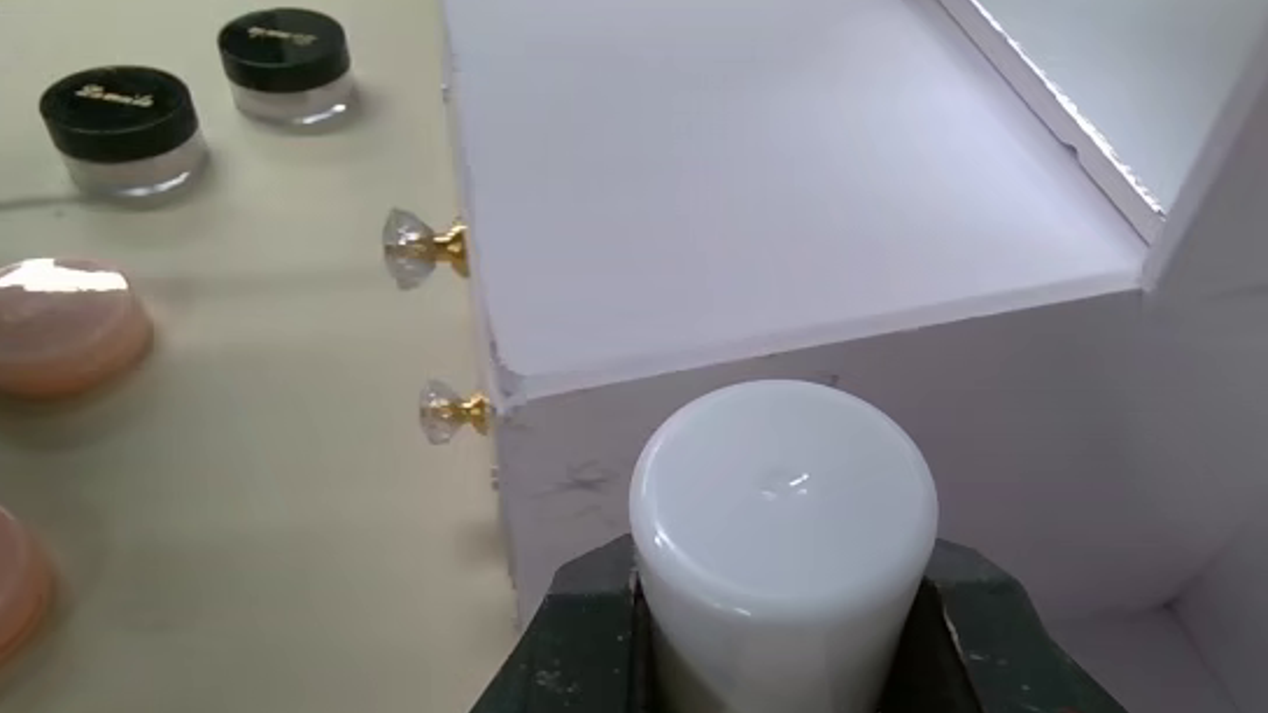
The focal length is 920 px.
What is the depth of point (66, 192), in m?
0.347
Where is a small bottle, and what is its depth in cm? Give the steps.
Location: (285, 57)
Endpoints: (224, 68), (348, 68)
Size in pixels = 348 - 224 = 124 px
Real size: about 4.9 cm
Distance from the camera = focal length * real size / size in pixels = 920 * 4.9 / 124 = 36.4 cm
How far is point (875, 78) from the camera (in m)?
0.209
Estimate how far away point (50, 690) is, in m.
0.224
